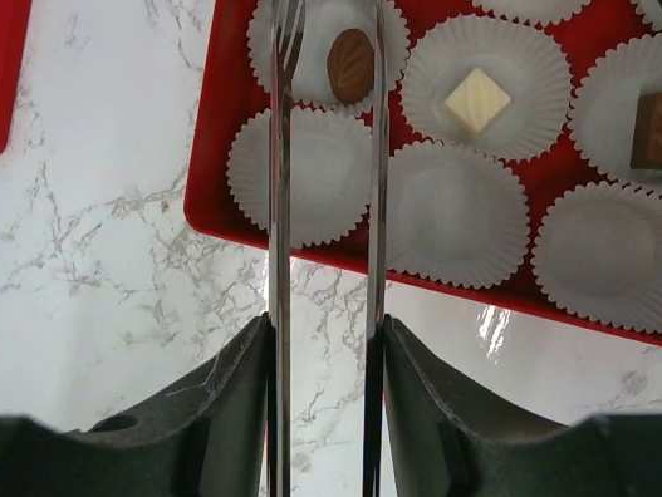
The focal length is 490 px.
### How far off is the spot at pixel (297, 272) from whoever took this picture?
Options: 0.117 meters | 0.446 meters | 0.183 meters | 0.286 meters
0.286 meters

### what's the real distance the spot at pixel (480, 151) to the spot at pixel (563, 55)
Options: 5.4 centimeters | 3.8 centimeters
5.4 centimeters

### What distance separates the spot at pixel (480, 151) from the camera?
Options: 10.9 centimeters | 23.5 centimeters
23.5 centimeters

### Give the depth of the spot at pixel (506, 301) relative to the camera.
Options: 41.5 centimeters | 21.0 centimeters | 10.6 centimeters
21.0 centimeters

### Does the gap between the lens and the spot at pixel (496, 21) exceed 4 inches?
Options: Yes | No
Yes

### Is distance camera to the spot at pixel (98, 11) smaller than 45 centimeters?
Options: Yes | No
Yes

